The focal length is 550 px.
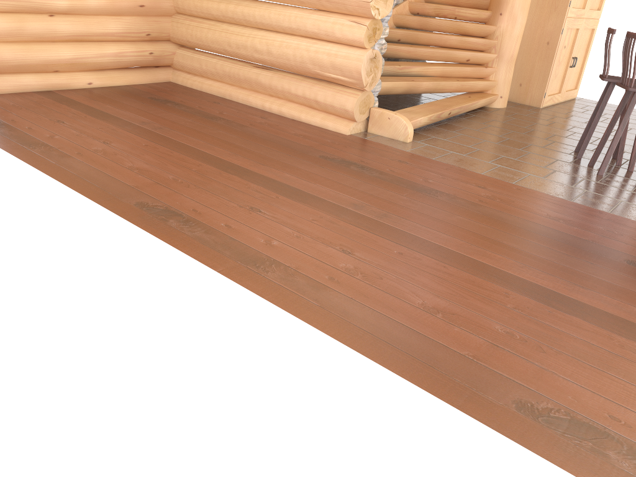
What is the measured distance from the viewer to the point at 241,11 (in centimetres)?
643

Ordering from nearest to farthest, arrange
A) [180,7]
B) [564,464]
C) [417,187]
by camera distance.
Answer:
[564,464], [417,187], [180,7]

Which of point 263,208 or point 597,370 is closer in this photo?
point 597,370

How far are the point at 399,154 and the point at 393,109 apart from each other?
84.6 inches

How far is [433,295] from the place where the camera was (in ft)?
9.79

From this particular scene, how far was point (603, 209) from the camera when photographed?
14.9 feet

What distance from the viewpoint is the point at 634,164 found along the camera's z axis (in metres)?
5.66

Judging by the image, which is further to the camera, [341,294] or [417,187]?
[417,187]

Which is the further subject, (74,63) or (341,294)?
(74,63)

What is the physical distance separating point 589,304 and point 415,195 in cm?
167

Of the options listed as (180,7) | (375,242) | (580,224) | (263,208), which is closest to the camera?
(375,242)

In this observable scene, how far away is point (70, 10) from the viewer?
6225 mm

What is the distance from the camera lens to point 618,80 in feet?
18.2

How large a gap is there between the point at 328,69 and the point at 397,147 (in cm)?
113

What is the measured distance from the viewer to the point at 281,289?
2.88 metres

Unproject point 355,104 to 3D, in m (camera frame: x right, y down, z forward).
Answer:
(0.39, -1.41, 5.76)

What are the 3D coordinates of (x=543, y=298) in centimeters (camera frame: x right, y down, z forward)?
(126, 33, 308)

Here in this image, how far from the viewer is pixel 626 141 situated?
6.97 metres

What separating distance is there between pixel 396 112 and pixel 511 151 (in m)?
1.31

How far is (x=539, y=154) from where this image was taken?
594 cm

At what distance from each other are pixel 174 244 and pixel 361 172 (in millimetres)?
2076

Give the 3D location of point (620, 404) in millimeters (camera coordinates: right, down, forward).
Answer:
(1275, 697, 2319)

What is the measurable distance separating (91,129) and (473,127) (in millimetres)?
4421
